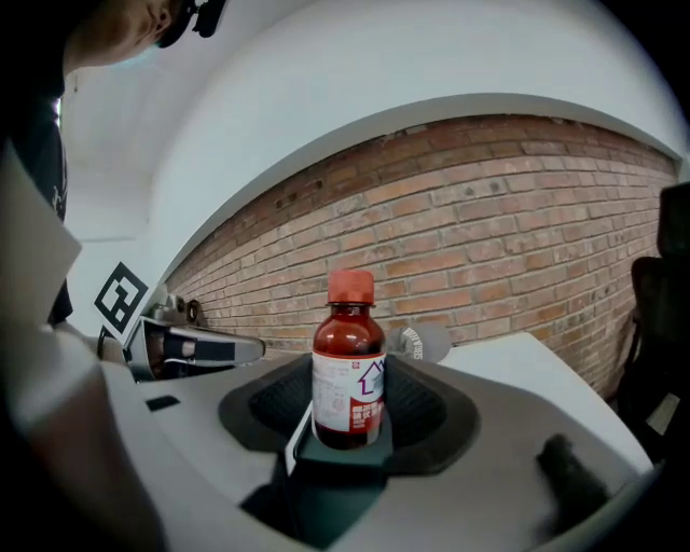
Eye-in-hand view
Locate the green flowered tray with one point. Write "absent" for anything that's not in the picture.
absent
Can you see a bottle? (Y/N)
Y
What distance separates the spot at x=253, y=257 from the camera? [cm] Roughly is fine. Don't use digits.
Sixty-nine centimetres
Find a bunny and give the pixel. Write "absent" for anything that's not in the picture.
absent
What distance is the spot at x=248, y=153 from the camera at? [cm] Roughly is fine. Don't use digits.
Forty-six centimetres
